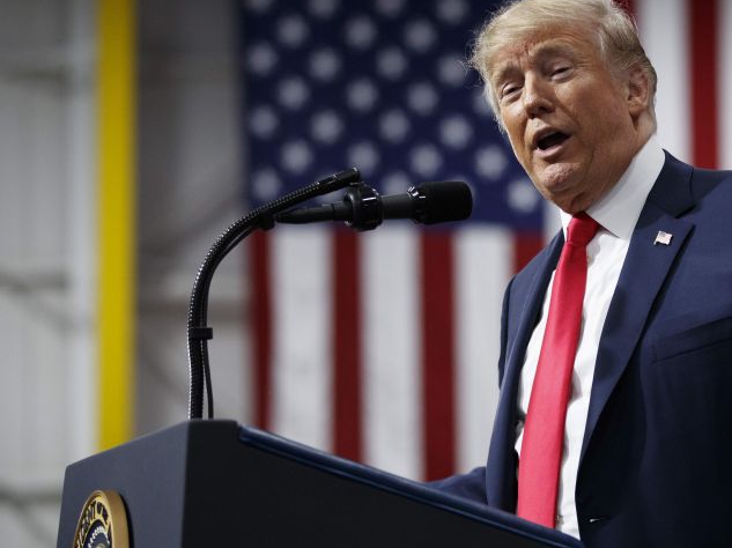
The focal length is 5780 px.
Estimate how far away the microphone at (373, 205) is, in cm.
684.1
